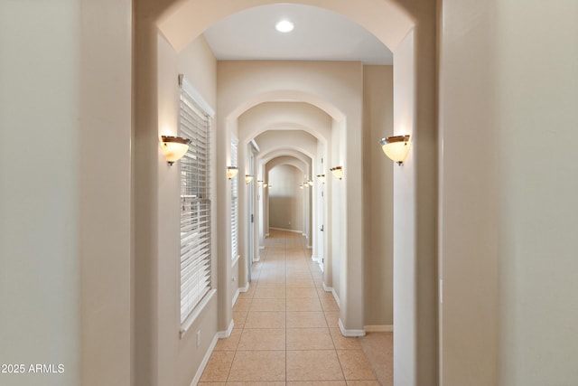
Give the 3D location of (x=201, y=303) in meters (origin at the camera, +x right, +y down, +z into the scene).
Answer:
(-0.89, 1.13, 3.21)

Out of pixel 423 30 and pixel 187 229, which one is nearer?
pixel 423 30

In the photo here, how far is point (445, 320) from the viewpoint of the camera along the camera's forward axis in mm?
1090

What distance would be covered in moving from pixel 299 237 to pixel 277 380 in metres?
10.8

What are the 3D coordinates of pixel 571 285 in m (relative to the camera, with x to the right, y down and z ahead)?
(0.57, 0.19, 0.64)

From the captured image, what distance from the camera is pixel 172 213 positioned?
231 centimetres

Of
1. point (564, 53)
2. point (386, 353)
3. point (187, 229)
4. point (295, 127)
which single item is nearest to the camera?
point (564, 53)

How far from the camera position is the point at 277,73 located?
13.2 ft

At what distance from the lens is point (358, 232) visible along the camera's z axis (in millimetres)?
3982

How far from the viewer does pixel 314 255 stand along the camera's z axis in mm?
8953

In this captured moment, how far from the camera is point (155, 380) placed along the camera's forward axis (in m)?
1.98

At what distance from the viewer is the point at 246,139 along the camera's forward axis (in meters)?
5.88

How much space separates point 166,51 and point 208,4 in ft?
1.41

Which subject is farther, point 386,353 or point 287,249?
point 287,249

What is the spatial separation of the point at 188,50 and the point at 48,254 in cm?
254

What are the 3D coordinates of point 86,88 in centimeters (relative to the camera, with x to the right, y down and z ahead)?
(-54, -28, 84)

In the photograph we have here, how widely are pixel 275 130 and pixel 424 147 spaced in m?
6.77

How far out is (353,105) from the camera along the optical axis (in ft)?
13.2

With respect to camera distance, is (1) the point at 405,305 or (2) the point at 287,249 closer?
(1) the point at 405,305

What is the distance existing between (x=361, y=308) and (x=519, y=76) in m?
3.77

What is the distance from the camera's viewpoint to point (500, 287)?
819mm

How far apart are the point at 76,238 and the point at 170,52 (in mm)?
1862

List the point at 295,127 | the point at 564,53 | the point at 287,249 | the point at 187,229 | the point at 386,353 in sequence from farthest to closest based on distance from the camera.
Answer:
the point at 287,249, the point at 295,127, the point at 386,353, the point at 187,229, the point at 564,53
